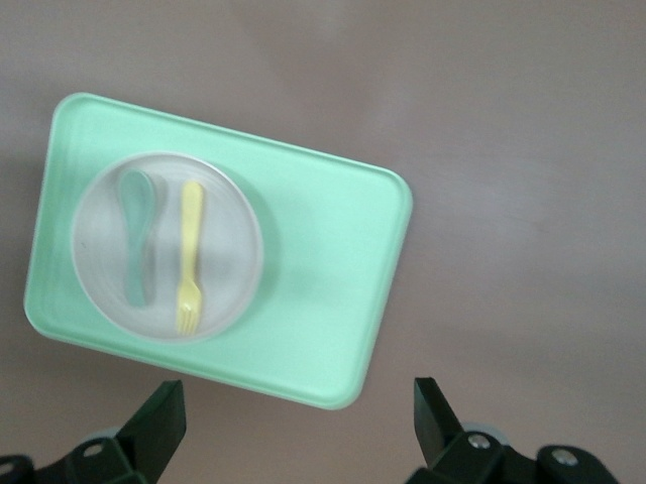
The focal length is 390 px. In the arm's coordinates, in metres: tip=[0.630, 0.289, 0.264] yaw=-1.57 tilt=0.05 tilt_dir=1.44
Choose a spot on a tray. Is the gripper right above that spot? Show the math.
Tray: pixel (333, 214)
Where the gripper would land: (326, 273)
Gap right in the image ≈ 0.008 m
Gap up in the image ≈ 0.063 m
Image right, in the arm's axes = (cos(yaw), sin(yaw)) = (cos(-1.57), sin(-1.57)) = (0.001, -1.000)
Image up, in the arm's axes = (-sin(yaw), cos(yaw)) = (1.000, 0.001)
Move = gap right · image right + gap up · image up = 0.008 · (0.001, -1.000) + 0.063 · (1.000, 0.001) = (0.063, -0.008) m
Target = tip + move = (0.630, 0.289) + (0.063, -0.008) = (0.693, 0.281) m
Distance to move = √(0.063² + (-0.008)²) = 0.064 m
Lined up (within 0.02 m)? 0.064 ≥ 0.02, so no
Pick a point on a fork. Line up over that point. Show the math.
Fork: pixel (189, 294)
Where the gripper would land: (326, 273)
Gap right in the image ≈ -0.148 m
Gap up in the image ≈ -0.022 m
Image right, in the arm's axes = (cos(yaw), sin(yaw)) = (cos(-1.57), sin(-1.57)) = (0.001, -1.000)
Image up, in the arm's axes = (-sin(yaw), cos(yaw)) = (1.000, 0.001)
Move = gap right · image right + gap up · image up = -0.148 · (0.001, -1.000) + (-0.022) · (1.000, 0.001) = (-0.022, 0.148) m
Target = tip + move = (0.630, 0.289) + (-0.022, 0.148) = (0.608, 0.437) m
Distance to move = √((-0.022)² + 0.148²) = 0.150 m
Already lined up (within 0.02 m)? 0.150 ≥ 0.02, so no
